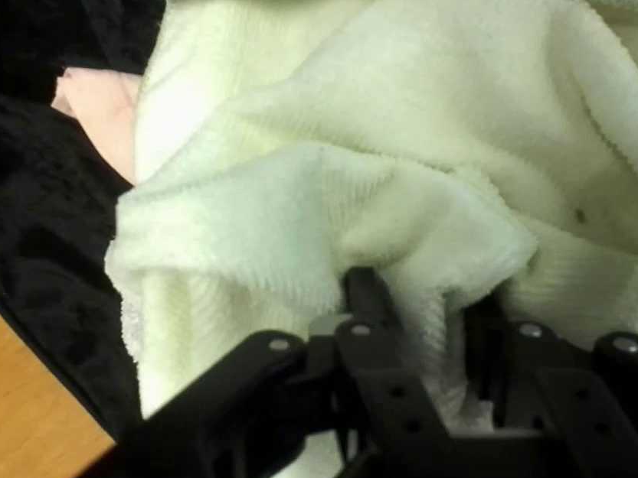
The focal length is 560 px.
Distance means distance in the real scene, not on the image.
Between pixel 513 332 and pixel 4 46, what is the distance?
265mm

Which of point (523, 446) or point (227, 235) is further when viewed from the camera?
point (227, 235)

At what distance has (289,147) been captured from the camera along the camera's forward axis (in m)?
0.15

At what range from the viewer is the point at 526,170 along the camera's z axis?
6.08 inches

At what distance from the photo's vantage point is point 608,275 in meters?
0.14

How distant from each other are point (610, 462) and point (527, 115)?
9.5cm

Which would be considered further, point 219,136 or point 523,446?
point 219,136

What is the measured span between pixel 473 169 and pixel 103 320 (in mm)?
221

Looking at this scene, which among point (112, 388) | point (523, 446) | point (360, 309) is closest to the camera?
point (523, 446)

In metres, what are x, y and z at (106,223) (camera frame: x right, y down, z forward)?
(-0.107, -0.008, 0.282)

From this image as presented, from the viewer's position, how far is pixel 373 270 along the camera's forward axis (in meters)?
0.16

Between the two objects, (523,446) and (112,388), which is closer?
(523,446)

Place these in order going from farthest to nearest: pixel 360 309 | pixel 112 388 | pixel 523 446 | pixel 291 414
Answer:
pixel 112 388
pixel 360 309
pixel 291 414
pixel 523 446

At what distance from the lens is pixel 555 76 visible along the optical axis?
14.8 centimetres

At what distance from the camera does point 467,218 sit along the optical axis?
144 millimetres

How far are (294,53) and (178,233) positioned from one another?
0.07 metres

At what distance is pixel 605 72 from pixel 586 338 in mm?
68

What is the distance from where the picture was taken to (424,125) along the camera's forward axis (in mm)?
152

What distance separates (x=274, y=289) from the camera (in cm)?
14.0

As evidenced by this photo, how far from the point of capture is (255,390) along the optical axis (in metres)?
0.11

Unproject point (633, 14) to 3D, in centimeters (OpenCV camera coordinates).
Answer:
(8.1, -5.8, 14.5)

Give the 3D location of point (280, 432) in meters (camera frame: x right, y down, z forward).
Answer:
(-0.008, 0.041, 0.119)
